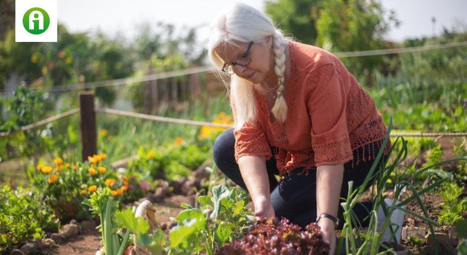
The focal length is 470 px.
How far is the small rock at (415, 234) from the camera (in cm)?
203.3
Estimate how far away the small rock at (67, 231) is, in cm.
263.1
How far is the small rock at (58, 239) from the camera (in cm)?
251.6
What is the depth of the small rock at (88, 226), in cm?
276.0
